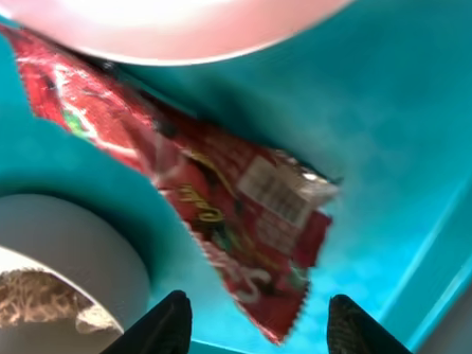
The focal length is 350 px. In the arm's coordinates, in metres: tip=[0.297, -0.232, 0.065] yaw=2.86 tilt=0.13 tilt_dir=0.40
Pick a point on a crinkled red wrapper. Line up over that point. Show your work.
Crinkled red wrapper: at (206, 187)
Going straight down, the gripper lands at: (267, 232)
Offset right in the image: about -0.021 m
Offset up in the image: about 0.019 m
Image right, in the arm's axes = (cos(yaw), sin(yaw)) = (cos(2.86), sin(2.86)) = (-0.961, 0.278)
Image up, in the arm's axes = (-sin(yaw), cos(yaw)) = (-0.278, -0.961)
Move = offset right * image right + offset up * image up = -0.021 * (-0.961, 0.278) + 0.019 * (-0.278, -0.961) = (0.015, -0.024) m
Goal = tip + move = (0.297, -0.232) + (0.015, -0.024) = (0.312, -0.256) m
Distance to move = sqrt(0.015^2 + (-0.024)^2) = 0.028 m
Already lined up (within 0.02 m)? 0.028 >= 0.02, so no
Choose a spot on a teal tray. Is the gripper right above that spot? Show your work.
Teal tray: at (418, 134)
Going straight down, the gripper lands at: (267, 232)
Offset right in the image: about 0.056 m
Offset up in the image: about 0.028 m
Image right, in the arm's axes = (cos(yaw), sin(yaw)) = (cos(2.86), sin(2.86)) = (-0.961, 0.278)
Image up, in the arm's axes = (-sin(yaw), cos(yaw)) = (-0.278, -0.961)
Move = offset right * image right + offset up * image up = 0.056 * (-0.961, 0.278) + 0.028 * (-0.278, -0.961) = (-0.062, -0.011) m
Goal = tip + move = (0.297, -0.232) + (-0.062, -0.011) = (0.235, -0.243) m
Distance to move = sqrt((-0.062)^2 + (-0.011)^2) = 0.063 m
Lined up (within 0.02 m)? 0.063 >= 0.02, so no
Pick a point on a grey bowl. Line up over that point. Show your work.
Grey bowl: at (37, 245)
Going straight down, the gripper lands at: (267, 232)
Offset right in the image: about -0.091 m
Offset up in the image: about -0.012 m
Image right, in the arm's axes = (cos(yaw), sin(yaw)) = (cos(2.86), sin(2.86)) = (-0.961, 0.278)
Image up, in the arm's axes = (-sin(yaw), cos(yaw)) = (-0.278, -0.961)
Move = offset right * image right + offset up * image up = -0.091 * (-0.961, 0.278) + (-0.012) * (-0.278, -0.961) = (0.091, -0.014) m
Goal = tip + move = (0.297, -0.232) + (0.091, -0.014) = (0.388, -0.246) m
Distance to move = sqrt(0.091^2 + (-0.014)^2) = 0.092 m
Already lined up (within 0.02 m)? 0.092 >= 0.02, so no
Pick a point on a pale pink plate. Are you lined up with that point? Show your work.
Pale pink plate: at (185, 21)
Going straight down, the gripper lands at: (267, 232)
Offset right in the image: about -0.029 m
Offset up in the image: about 0.067 m
Image right, in the arm's axes = (cos(yaw), sin(yaw)) = (cos(2.86), sin(2.86)) = (-0.961, 0.278)
Image up, in the arm's axes = (-sin(yaw), cos(yaw)) = (-0.278, -0.961)
Move = offset right * image right + offset up * image up = -0.029 * (-0.961, 0.278) + 0.067 * (-0.278, -0.961) = (0.009, -0.072) m
Goal = tip + move = (0.297, -0.232) + (0.009, -0.072) = (0.306, -0.304) m
Distance to move = sqrt(0.009^2 + (-0.072)^2) = 0.073 m
Lined up (within 0.02 m)? 0.073 >= 0.02, so no
